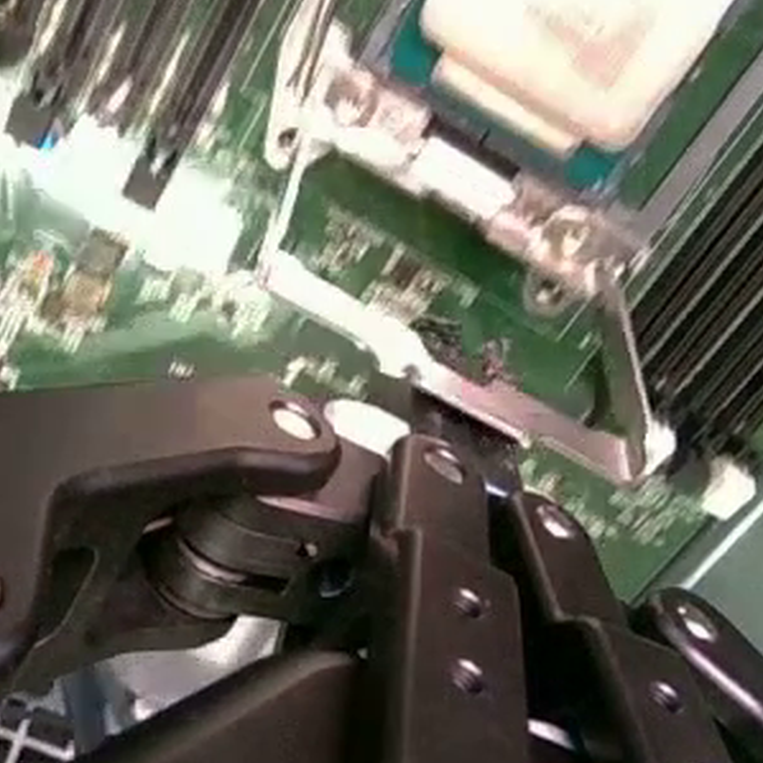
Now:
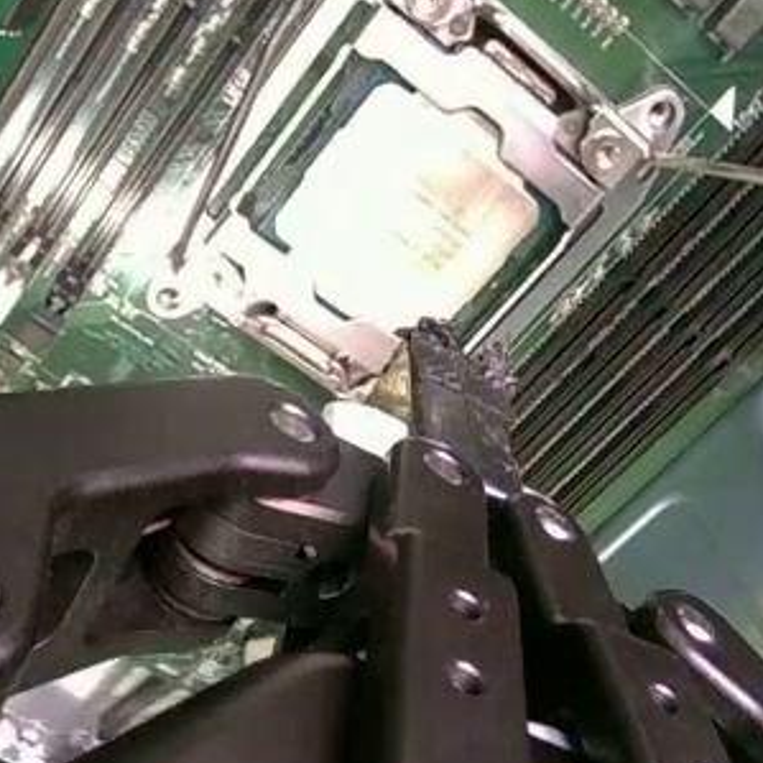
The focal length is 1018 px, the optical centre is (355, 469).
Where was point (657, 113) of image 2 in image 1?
out of view
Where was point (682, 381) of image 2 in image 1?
out of view
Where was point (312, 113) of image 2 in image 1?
out of view
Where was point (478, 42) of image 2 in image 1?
out of view
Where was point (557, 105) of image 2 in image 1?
out of view
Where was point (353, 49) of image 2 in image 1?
out of view
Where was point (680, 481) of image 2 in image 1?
out of view
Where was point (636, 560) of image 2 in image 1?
out of view
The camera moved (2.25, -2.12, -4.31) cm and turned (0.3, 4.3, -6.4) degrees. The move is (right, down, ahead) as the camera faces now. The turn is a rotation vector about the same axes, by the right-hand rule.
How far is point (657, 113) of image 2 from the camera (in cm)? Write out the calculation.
Match in image 1: out of view, so can't triangulate
Depth ≈ 20.2 cm
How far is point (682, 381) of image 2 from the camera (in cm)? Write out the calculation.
Match in image 1: out of view, so can't triangulate
Depth ≈ 23.1 cm
